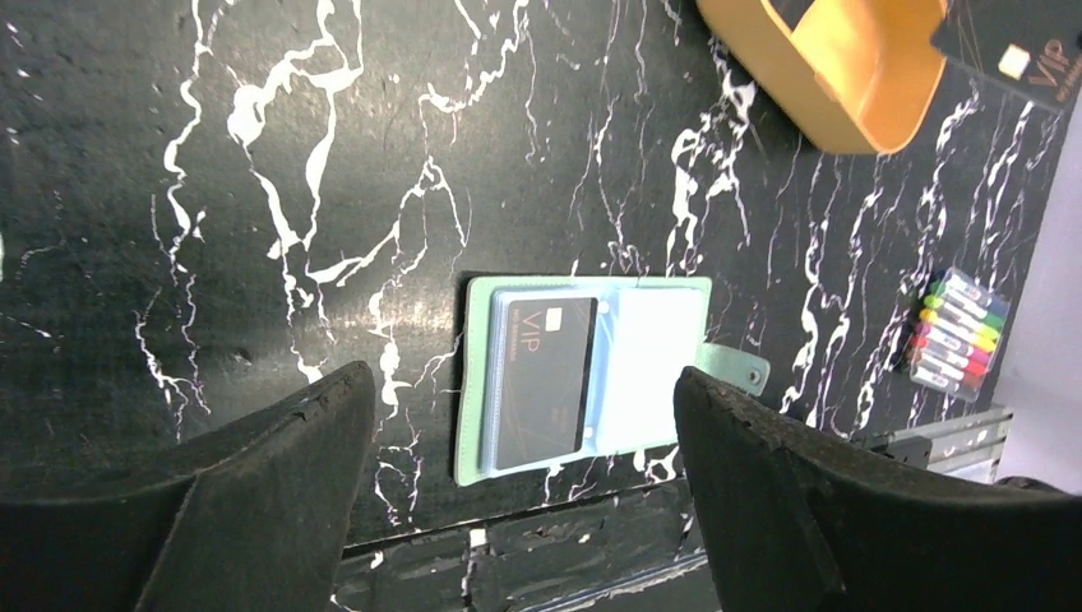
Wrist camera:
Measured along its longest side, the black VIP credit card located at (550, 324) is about 8 centimetres.
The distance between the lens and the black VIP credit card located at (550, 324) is 27 centimetres.
